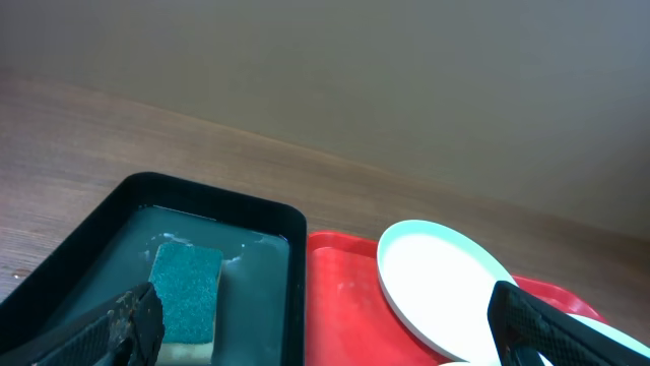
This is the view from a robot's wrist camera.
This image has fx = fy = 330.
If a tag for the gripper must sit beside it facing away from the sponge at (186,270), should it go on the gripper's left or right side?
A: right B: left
A: right
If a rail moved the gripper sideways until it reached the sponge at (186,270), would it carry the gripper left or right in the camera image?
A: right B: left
B: left
